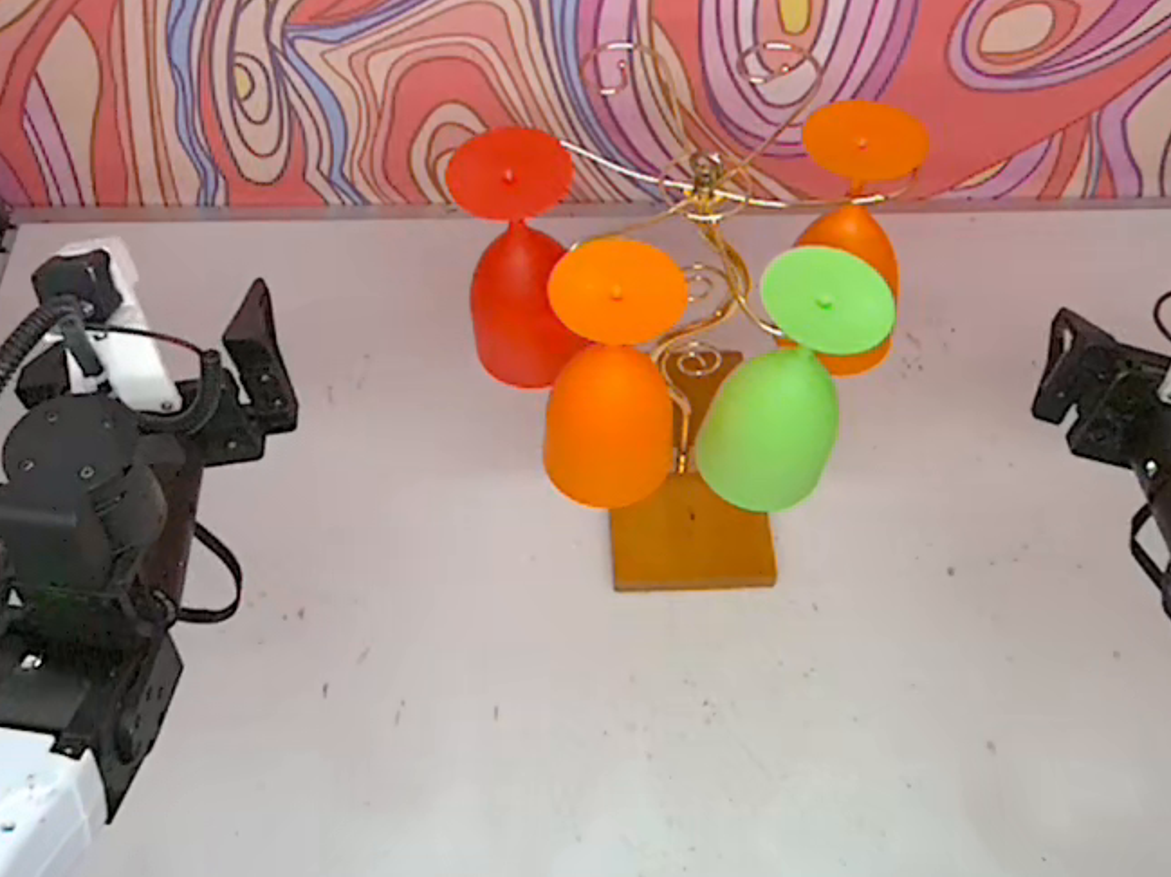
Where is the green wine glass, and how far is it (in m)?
(767, 421), 0.804 m
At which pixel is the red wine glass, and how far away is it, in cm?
(516, 172), 78.7 cm
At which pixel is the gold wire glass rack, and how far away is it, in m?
(682, 540), 1.001 m
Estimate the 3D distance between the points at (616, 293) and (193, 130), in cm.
63.0
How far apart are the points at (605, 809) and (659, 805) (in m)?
0.036
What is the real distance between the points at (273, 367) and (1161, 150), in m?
0.931
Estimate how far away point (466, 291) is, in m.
0.872
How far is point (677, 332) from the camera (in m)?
0.923
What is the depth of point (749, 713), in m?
0.924
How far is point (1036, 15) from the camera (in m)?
1.138
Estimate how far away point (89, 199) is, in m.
1.264
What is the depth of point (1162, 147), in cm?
125.1
